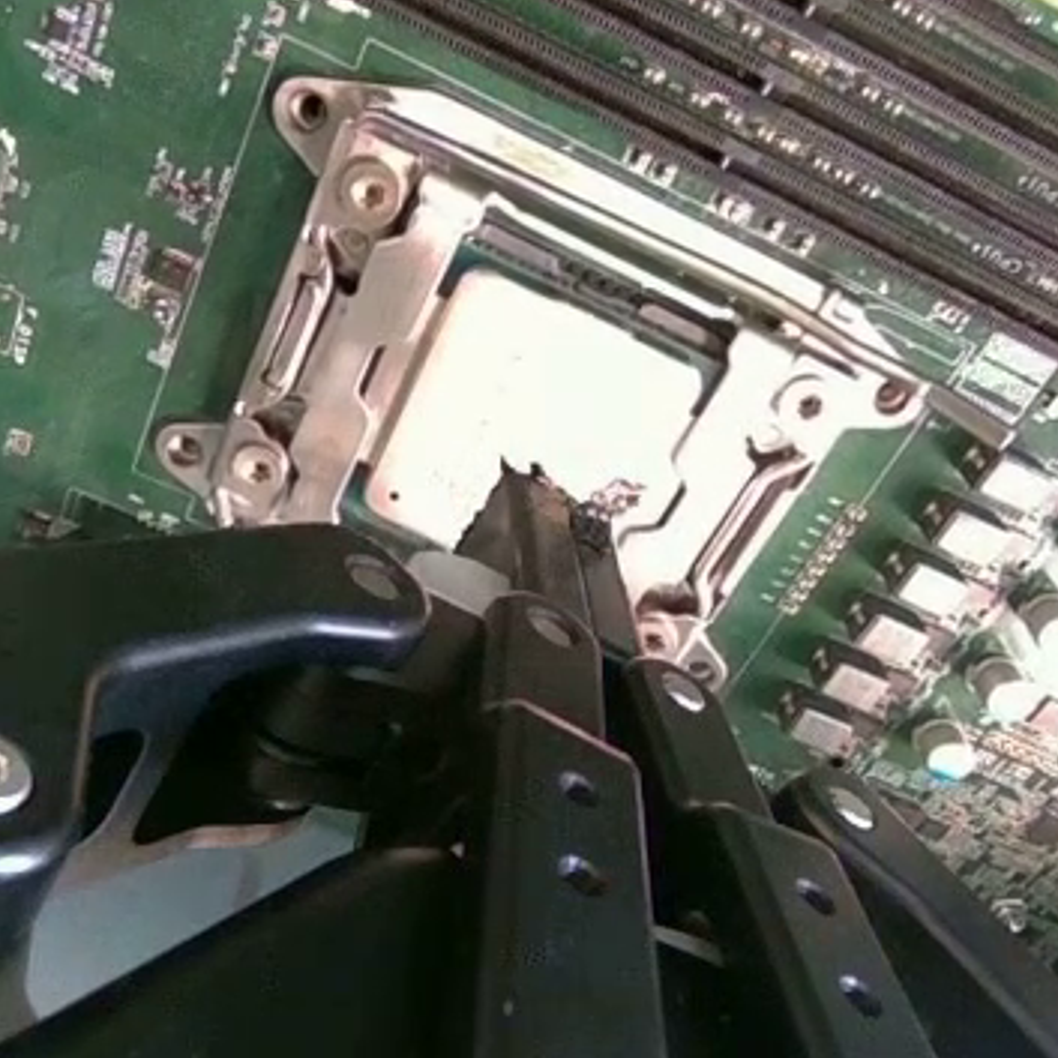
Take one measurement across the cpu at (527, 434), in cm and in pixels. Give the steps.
True size ≈ 4.3 cm
Edge pixels: (411, 376), (663, 502)
Size in the image = √((663 − 411)² + (502 − 376)²) = 282 px
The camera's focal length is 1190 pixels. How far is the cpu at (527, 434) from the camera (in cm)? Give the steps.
Depth = focal length × true size / size in the image = 1190 × 4.3 / 282 = 18.1 cm
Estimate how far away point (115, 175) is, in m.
0.169
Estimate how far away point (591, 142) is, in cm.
16.1
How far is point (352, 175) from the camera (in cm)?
15.9
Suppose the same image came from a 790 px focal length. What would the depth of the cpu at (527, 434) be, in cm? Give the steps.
Depth = focal length × true size / size in the image = 790 × 4.3 / 282 = 12.0 cm
